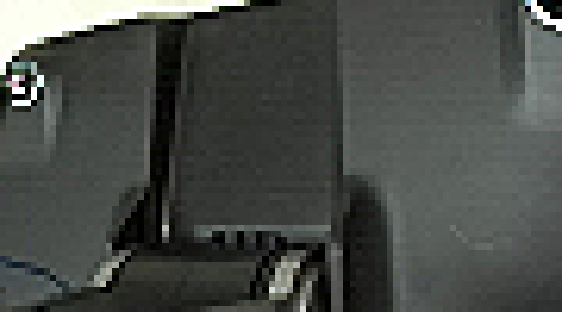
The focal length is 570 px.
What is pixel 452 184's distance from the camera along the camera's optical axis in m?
0.428

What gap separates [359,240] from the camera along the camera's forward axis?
1.442 ft

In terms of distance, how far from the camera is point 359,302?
1.414ft

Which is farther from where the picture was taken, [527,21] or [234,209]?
[234,209]

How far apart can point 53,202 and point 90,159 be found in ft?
0.210

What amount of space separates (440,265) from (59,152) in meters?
0.399

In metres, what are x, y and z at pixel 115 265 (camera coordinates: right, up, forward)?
(-0.128, -0.084, 0.433)

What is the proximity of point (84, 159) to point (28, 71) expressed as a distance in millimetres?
130

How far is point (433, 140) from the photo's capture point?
17.22 inches

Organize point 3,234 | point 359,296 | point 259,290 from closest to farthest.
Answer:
point 259,290, point 359,296, point 3,234

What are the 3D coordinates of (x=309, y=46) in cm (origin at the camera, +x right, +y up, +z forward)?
(2.6, 10.5, 53.5)

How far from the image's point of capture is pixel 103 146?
566 millimetres

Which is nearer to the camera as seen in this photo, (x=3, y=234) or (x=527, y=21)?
(x=527, y=21)

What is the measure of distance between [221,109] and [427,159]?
0.216 meters

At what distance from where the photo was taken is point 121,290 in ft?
1.322

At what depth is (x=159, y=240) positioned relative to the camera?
0.536m

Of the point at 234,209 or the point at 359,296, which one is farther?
the point at 234,209

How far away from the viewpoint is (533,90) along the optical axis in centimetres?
41.9

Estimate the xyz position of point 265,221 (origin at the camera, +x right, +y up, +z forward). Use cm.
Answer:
(-1.4, -5.8, 50.8)

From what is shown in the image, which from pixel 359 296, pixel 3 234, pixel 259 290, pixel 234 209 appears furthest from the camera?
pixel 3 234

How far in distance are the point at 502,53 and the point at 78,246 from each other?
1.390ft

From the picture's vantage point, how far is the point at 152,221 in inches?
21.06

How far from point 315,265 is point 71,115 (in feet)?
1.113
